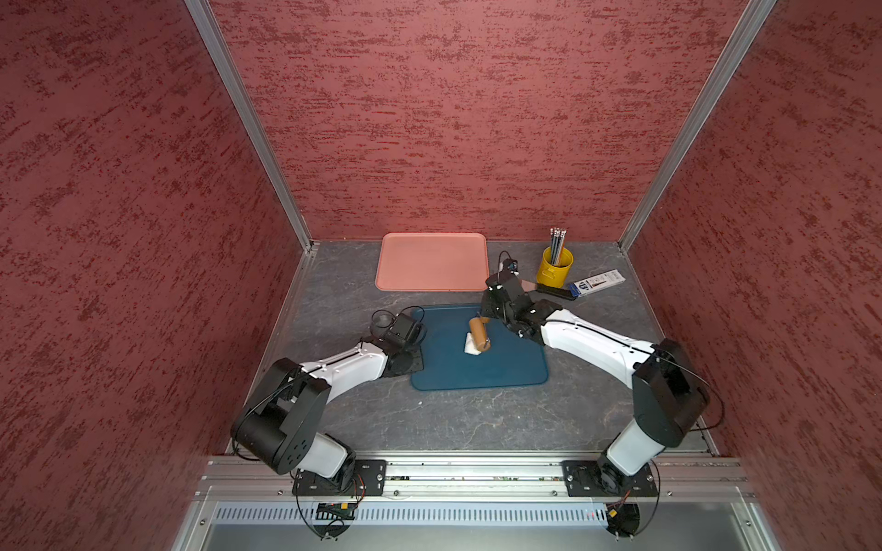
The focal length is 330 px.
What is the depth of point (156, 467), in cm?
63.4
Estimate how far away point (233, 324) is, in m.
0.86
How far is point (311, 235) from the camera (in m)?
1.25
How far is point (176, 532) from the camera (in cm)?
69.2
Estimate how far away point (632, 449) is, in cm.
58.1
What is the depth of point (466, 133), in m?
0.94
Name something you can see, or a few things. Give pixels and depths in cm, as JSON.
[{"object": "teal tray", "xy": [509, 359], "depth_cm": 93.4}, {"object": "yellow cup", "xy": [549, 274], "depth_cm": 104.2}, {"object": "aluminium front rail", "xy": [693, 480], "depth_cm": 77.0}, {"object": "white blue pencil box", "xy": [583, 286], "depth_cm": 109.5}, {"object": "metal dough scraper", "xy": [545, 289], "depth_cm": 108.5}, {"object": "pink tray", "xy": [408, 261], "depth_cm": 118.1}]
